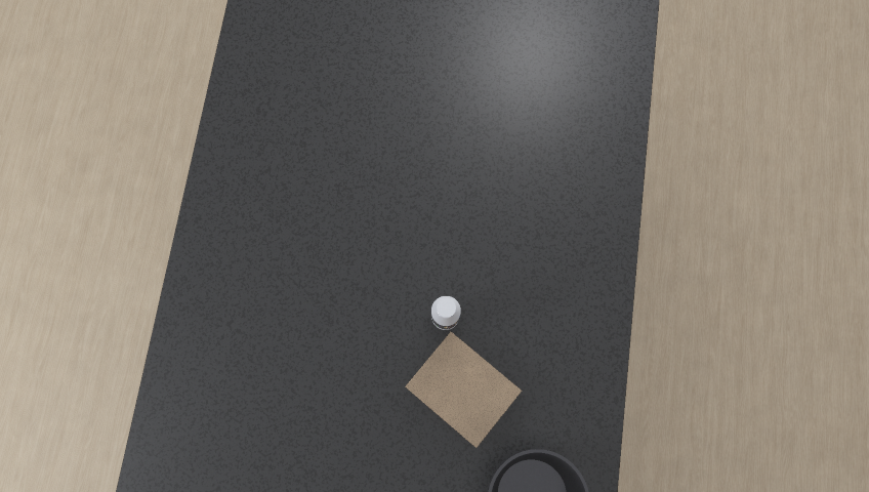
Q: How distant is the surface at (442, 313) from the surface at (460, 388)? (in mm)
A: 144 mm
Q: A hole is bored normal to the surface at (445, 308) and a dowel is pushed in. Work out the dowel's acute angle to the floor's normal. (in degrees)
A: 0 deg
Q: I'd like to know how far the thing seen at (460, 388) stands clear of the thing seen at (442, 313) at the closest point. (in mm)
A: 7 mm
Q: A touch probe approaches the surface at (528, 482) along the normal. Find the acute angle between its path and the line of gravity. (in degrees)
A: 0 deg
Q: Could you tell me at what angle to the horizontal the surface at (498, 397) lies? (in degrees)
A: 0 deg
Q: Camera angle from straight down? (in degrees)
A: 12 deg
